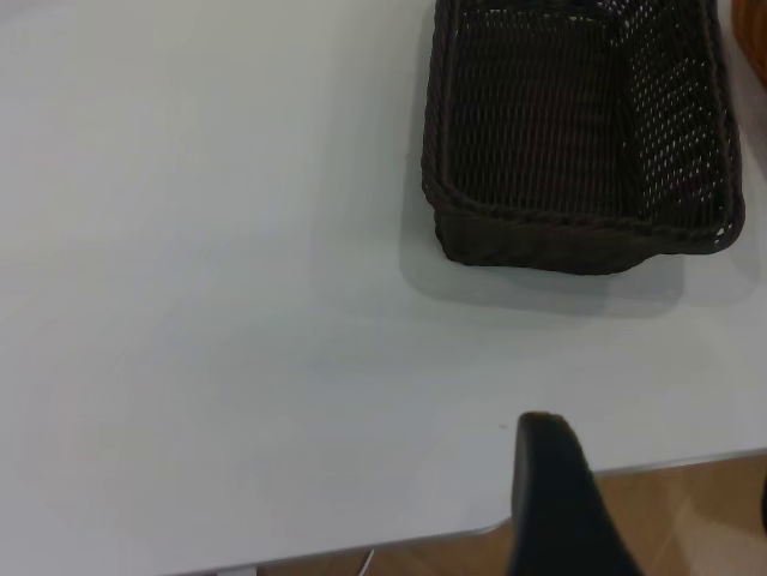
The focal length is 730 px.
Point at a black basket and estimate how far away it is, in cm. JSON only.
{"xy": [575, 132], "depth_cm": 57.3}
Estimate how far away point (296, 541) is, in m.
0.447
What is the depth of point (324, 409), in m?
0.483
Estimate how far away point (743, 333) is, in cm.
51.8
